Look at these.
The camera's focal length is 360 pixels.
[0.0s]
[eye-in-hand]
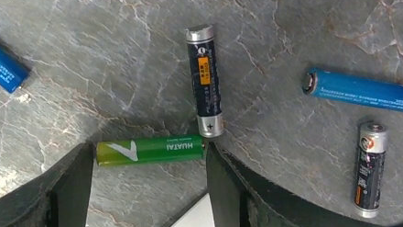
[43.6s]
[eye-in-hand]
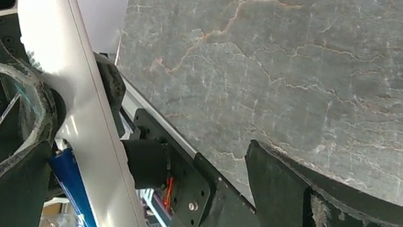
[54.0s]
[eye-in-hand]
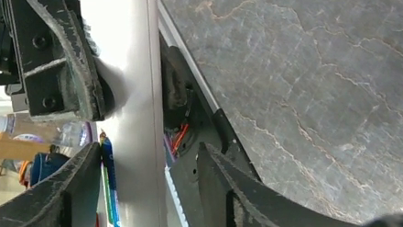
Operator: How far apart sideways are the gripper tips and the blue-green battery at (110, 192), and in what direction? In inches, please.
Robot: left 0.6 in
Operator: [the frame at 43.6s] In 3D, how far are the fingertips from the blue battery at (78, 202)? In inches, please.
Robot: ~1.4 in
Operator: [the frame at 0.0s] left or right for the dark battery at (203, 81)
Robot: right
